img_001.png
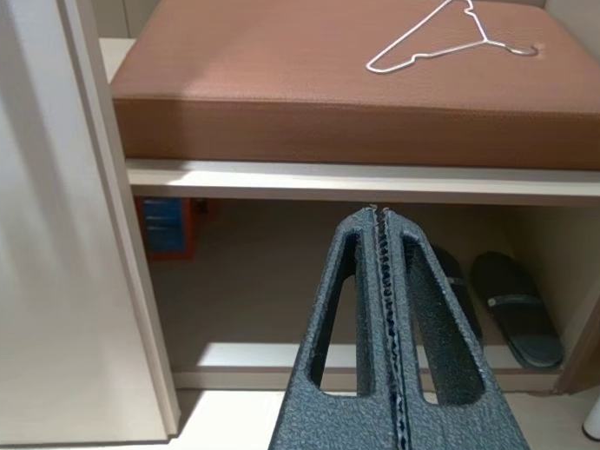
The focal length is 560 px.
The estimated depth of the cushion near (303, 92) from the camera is 71.4cm.
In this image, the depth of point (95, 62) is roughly 54.8cm.
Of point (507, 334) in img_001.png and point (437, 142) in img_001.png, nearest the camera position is point (437, 142) in img_001.png.
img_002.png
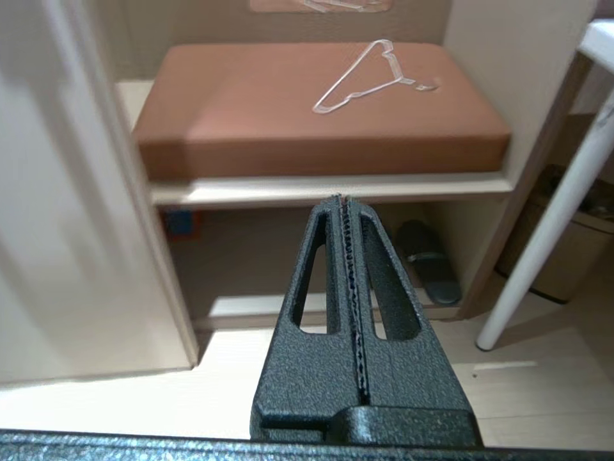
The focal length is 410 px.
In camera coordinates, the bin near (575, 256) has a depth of 100.3cm.
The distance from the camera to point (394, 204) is 124.0cm.
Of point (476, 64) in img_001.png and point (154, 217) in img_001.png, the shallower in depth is point (476, 64) in img_001.png.
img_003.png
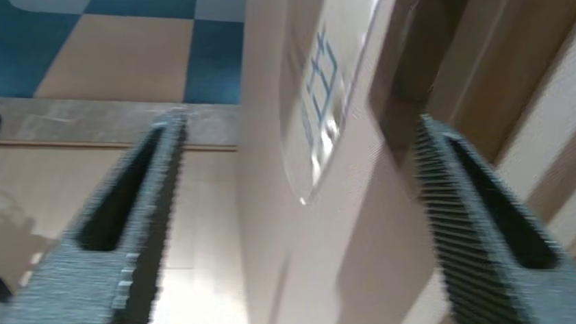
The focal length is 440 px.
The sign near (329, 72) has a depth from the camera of 36.6cm.
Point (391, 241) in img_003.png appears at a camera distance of 25.4cm.
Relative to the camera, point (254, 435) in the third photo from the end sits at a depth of 89.9cm.
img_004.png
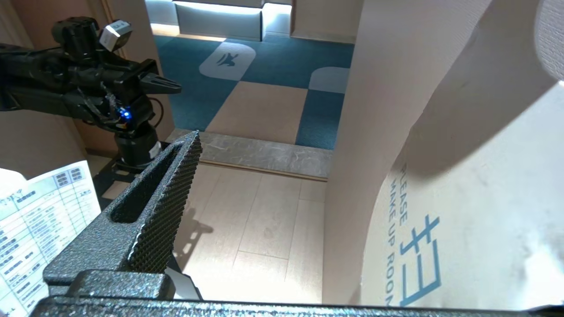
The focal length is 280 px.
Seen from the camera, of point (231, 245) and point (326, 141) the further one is point (326, 141).
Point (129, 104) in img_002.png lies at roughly 98.0cm from the camera.
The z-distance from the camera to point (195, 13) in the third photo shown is 215.2cm.
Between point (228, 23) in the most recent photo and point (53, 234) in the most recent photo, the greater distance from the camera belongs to point (228, 23) in the most recent photo.
